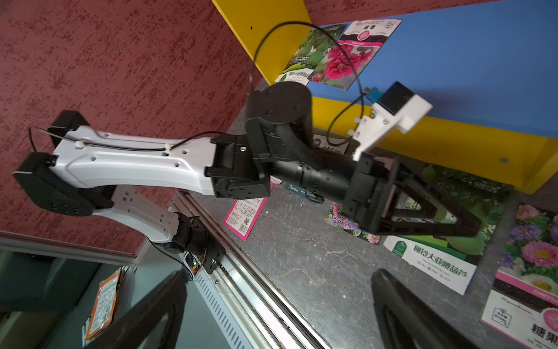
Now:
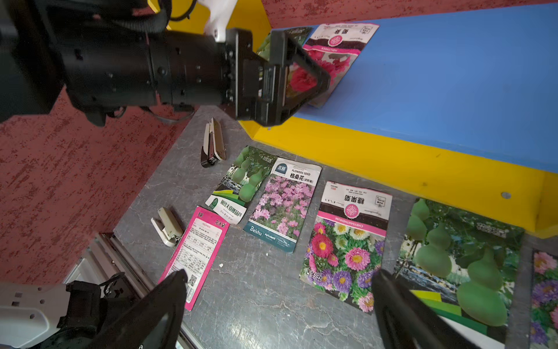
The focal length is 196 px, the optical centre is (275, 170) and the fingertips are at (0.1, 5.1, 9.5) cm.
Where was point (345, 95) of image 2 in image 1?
[368, 80]
